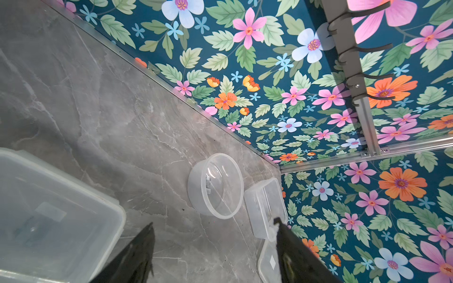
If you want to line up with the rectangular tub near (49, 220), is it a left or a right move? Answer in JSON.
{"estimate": "left"}
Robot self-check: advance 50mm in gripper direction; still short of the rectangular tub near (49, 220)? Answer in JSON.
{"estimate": true}
